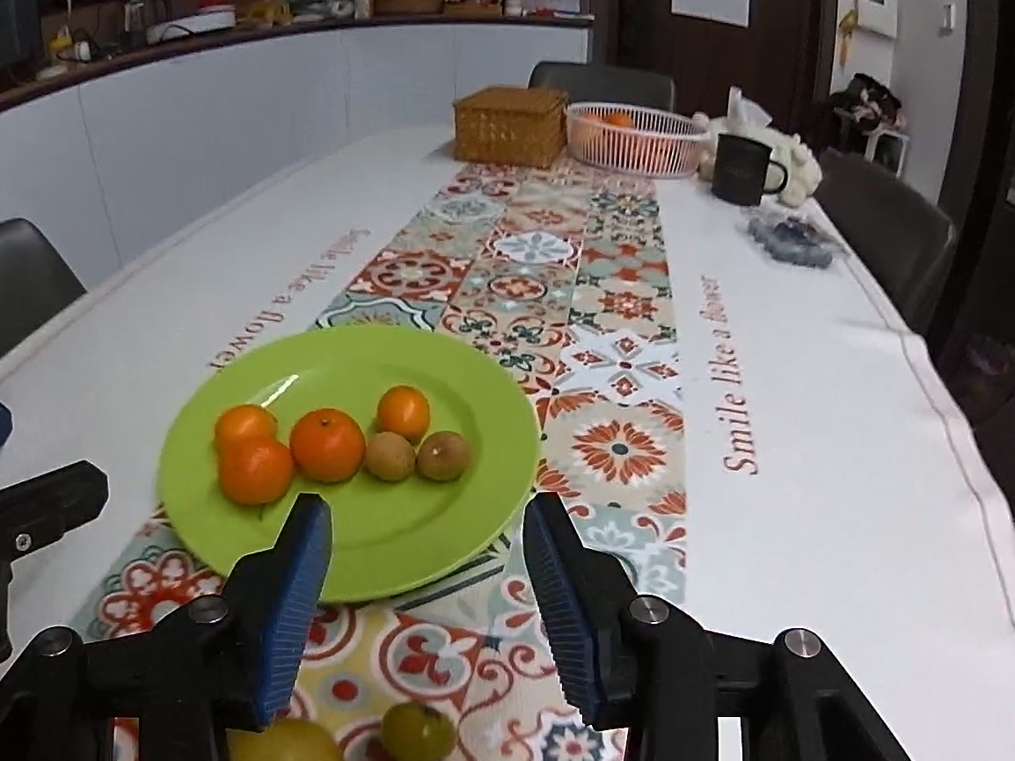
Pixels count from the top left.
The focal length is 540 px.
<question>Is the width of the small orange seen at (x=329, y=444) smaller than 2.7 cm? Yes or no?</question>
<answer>No.</answer>
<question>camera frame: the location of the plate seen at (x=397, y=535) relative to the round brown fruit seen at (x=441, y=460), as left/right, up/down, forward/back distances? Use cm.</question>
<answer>2.2 cm to the left, 3.5 cm down and 1.9 cm back.</answer>
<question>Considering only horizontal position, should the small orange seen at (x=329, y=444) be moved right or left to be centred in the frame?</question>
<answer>Right.</answer>
